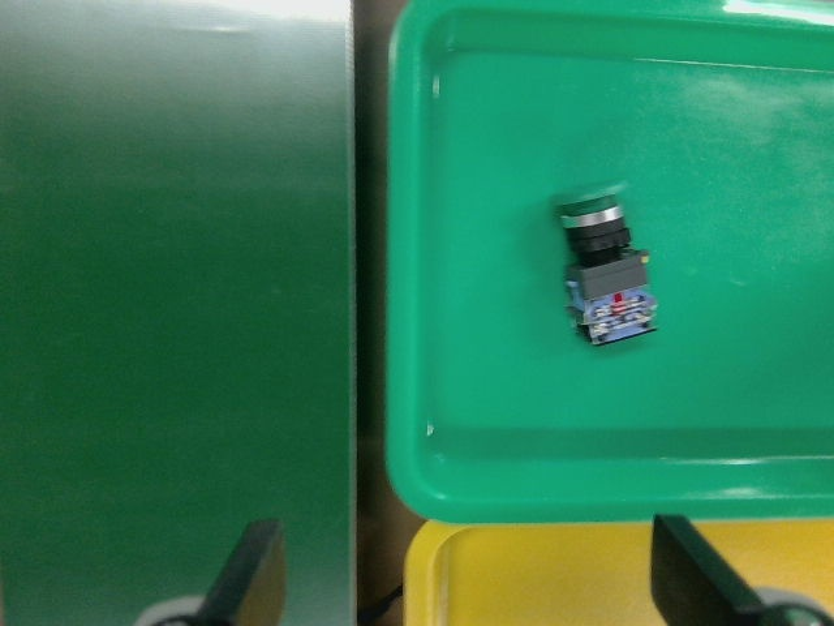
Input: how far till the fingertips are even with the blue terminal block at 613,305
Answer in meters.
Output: Roughly 0.138 meters.
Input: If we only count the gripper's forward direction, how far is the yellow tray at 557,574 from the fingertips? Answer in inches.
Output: It's 6.8 inches.
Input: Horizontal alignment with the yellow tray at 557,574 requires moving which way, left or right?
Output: I'm going with right.
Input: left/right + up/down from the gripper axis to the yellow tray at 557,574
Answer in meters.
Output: It's 0.065 meters right and 0.107 meters down in the gripper's frame.
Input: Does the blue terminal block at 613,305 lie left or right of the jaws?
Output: Right.
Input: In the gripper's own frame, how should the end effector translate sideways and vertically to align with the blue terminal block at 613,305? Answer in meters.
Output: Go 0.081 meters right and 0.050 meters up.
